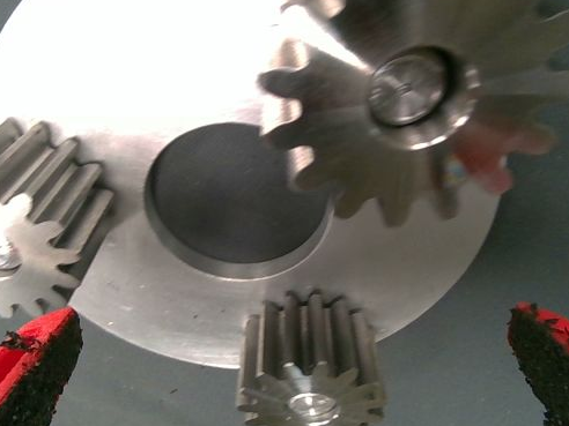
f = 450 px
Is the gap between the camera and point (50, 22) smaller than 5.2 centimetres? Reply YES or NO. NO
Range to the big long-toothed steel gear near (421, 88)? Around 7.4 centimetres
Camera-to-point (8, 165) range? Around 8.9 centimetres
Distance of point (324, 256) from the lens? Around 13.0 centimetres
Need depth of point (61, 316) from the camera. Around 8.7 centimetres
Identify whichever of point (194, 80) and point (141, 259) lies farther from the camera. Point (141, 259)
how far point (61, 316) from the big long-toothed steel gear near (421, 88) Around 8.0 centimetres
